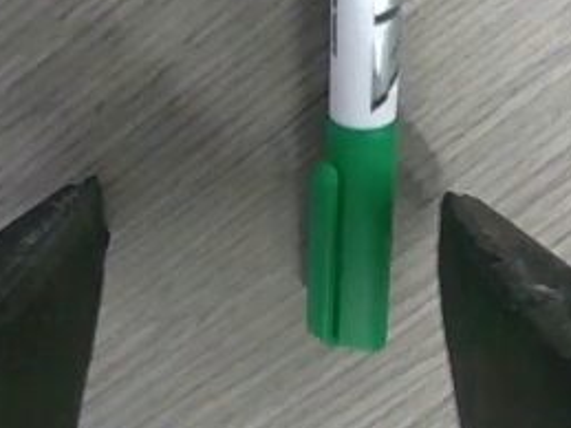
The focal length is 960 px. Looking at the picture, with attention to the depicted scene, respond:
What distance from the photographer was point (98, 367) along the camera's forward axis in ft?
0.559

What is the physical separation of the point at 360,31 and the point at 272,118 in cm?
2.2

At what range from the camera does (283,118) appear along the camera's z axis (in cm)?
14.9

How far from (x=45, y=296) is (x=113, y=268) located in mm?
45

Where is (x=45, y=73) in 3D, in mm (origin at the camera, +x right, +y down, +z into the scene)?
(-36, -21, 141)

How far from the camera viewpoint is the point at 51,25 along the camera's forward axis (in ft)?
0.452

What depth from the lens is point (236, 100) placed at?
0.481ft

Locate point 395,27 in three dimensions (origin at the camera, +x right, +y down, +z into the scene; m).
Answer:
(0.016, -0.027, 0.137)

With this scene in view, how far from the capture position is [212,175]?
6.03 inches

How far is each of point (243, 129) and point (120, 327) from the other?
1.68 inches

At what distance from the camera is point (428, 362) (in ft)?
0.583

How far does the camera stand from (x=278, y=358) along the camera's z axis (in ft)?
0.569

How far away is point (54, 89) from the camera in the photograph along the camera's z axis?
0.468 ft

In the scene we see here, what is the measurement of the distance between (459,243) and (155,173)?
50 millimetres

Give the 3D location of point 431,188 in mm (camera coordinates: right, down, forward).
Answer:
(24, -5, 158)

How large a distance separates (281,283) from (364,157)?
32mm

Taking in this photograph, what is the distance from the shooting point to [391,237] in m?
0.154
